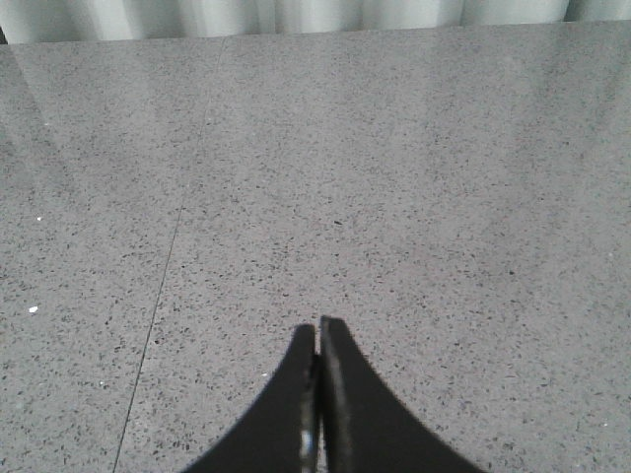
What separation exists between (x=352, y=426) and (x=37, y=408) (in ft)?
0.85

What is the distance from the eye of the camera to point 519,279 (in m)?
0.33

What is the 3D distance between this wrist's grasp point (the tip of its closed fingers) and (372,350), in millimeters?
179

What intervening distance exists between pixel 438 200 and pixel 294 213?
0.11 metres

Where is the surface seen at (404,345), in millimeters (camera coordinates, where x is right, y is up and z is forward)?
(55, -72, 290)

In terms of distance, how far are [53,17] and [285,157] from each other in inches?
16.07

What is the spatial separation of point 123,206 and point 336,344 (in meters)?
0.33

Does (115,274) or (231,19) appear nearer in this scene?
(115,274)

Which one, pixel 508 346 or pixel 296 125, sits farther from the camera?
pixel 296 125

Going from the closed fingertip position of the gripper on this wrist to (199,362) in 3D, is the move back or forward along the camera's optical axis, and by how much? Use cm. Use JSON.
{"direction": "forward", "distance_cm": 16.8}

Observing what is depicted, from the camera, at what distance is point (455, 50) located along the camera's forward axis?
22.89 inches

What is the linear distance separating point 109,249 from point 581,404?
0.31 meters

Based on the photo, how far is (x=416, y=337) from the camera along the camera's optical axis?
0.963 feet

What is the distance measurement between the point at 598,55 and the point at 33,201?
1.992 ft

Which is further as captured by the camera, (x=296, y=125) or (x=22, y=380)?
(x=296, y=125)

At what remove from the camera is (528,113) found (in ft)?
1.56

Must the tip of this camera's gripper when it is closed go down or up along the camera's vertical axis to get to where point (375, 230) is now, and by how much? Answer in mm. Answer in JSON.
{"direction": "up", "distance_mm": 28}

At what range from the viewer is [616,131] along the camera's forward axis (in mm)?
450

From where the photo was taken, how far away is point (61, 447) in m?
0.25

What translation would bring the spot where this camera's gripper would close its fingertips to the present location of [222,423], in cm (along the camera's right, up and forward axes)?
(-5.0, -7.3, 14.2)

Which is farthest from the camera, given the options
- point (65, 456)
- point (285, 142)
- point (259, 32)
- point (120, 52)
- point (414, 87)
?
point (259, 32)

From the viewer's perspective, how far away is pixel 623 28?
619mm

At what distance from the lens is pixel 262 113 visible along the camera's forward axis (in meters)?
0.49

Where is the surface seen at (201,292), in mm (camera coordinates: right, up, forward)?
(-73, -45, 322)

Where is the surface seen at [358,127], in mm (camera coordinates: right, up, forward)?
(44, 93, 465)

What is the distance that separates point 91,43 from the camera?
61.8 cm

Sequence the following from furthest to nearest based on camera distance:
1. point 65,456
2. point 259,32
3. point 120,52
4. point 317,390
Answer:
1. point 259,32
2. point 120,52
3. point 65,456
4. point 317,390
